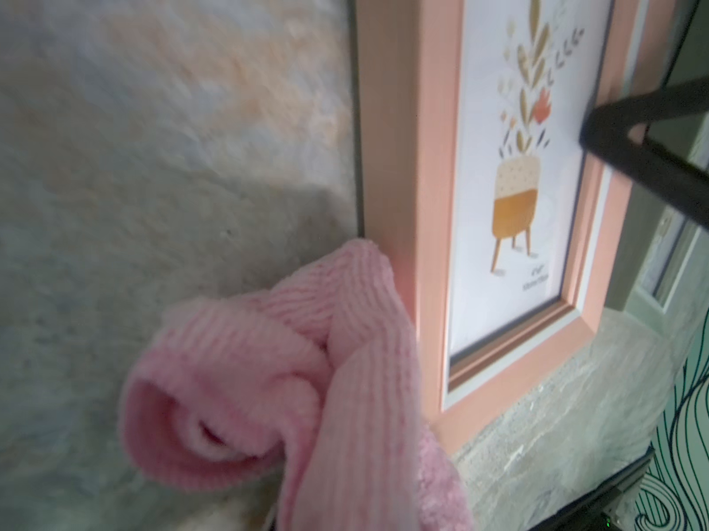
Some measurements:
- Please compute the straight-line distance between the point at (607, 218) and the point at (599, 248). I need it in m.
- The distance is about 0.013 m.
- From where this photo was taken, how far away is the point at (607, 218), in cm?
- I'd say 14.3 cm.
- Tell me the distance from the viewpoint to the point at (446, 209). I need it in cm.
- Somewhere near 8.7 cm.
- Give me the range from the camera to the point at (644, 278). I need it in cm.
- Approximately 23.3 cm.
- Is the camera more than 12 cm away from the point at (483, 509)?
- Yes
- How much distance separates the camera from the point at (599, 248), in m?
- Approximately 0.148 m.
